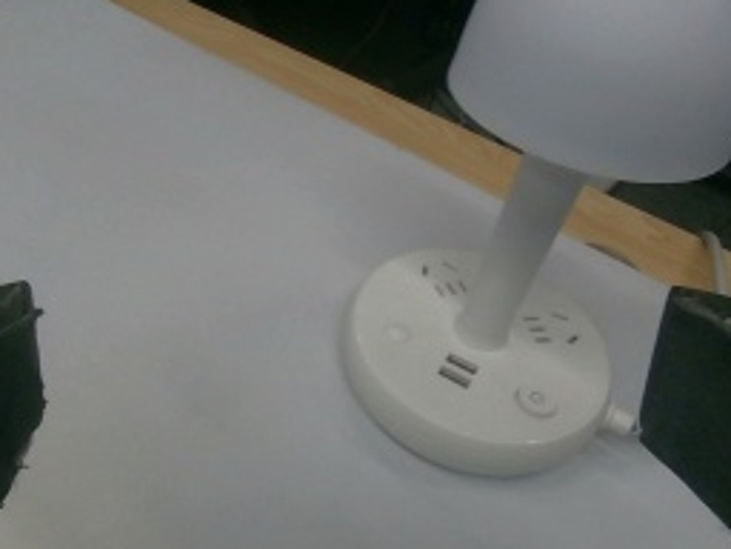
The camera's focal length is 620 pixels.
Query: Out of the spot at <438, 204> and the spot at <655, 144>, which is closer in?
Result: The spot at <655, 144>
Query: Say which is more distant from the camera: the spot at <384, 221> or the spot at <478, 147>.
Result: The spot at <478, 147>
Query: how far apart the spot at <655, 144> and the spot at <672, 50>
Give it in metres.
Result: 0.024m
Query: What is the distance between the camera and the spot at <209, 75>? Give it in metres.
Result: 0.480m
Query: Is the spot at <101, 18> further back in the scene than the spot at <672, 50>? Reply YES or NO.
Result: YES
Query: The spot at <209, 75> is how far from the spot at <478, 147>? Give it in metres.
Result: 0.219m
